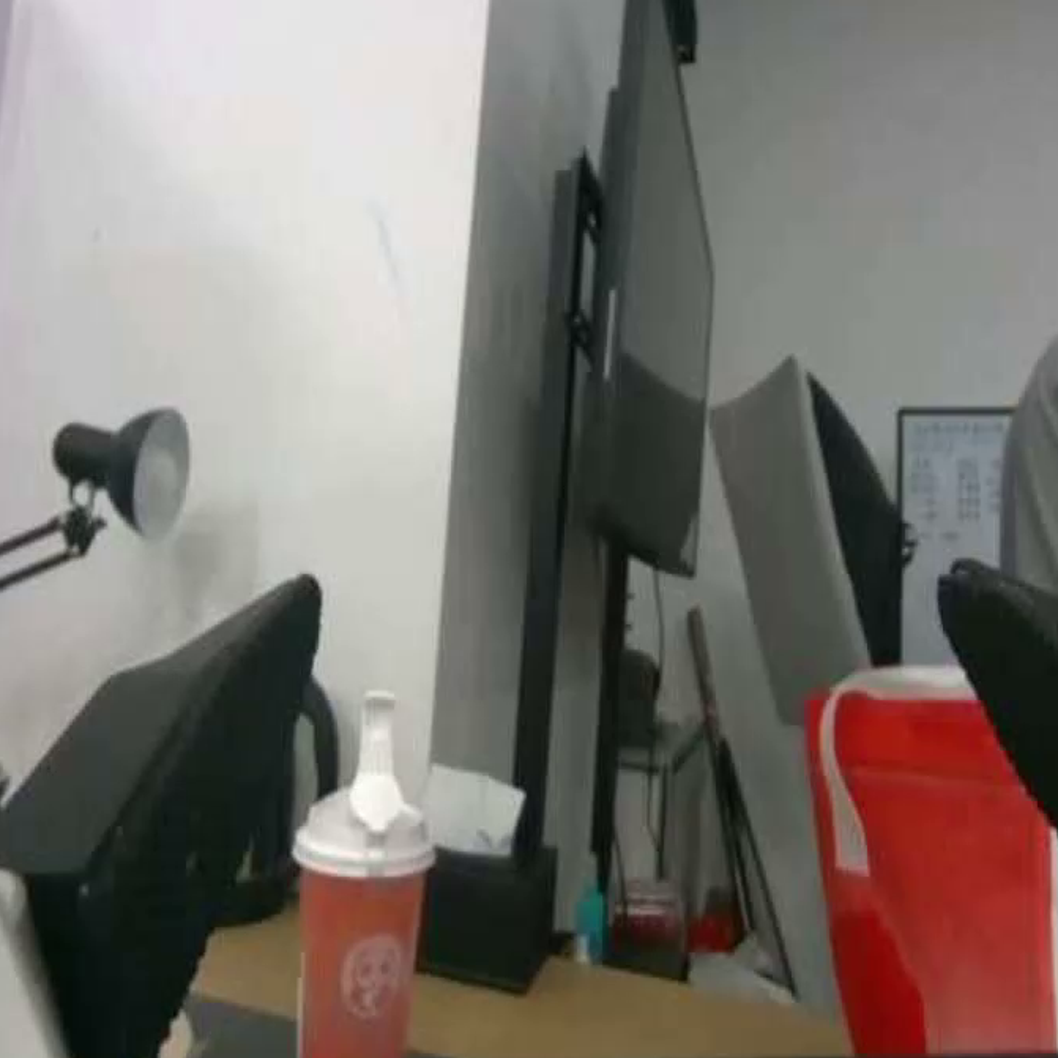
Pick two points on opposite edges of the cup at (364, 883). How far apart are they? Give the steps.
Actual span ≈ 7.5 cm
Edges: (300, 885), (425, 883)
Span in the image = √((425 - 300)² + (885 - 883)²) = 125 px
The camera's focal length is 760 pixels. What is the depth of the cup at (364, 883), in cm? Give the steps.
Depth = focal length · actual span / span in the image = 760 · 7.5 / 125 = 45.6 cm
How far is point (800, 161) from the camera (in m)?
3.258
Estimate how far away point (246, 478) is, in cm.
108.6
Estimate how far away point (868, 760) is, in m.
0.357
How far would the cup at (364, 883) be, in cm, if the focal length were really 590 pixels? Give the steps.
Depth = focal length · actual span / span in the image = 590 · 7.5 / 125 = 35.4 cm
